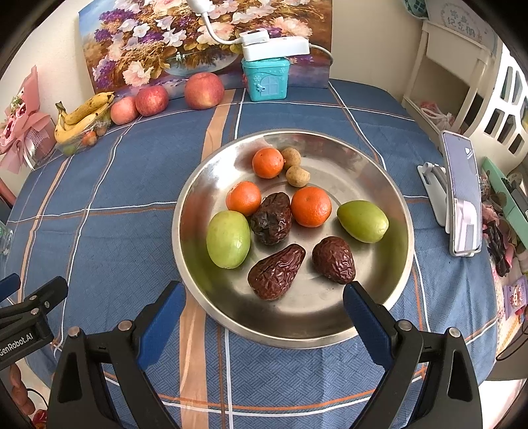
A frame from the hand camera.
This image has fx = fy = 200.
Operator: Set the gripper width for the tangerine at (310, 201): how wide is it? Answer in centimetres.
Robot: 4
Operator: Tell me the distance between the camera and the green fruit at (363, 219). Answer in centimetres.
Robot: 17
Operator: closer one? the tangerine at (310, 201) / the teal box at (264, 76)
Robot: tangerine
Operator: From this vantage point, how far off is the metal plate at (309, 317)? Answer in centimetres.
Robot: 15
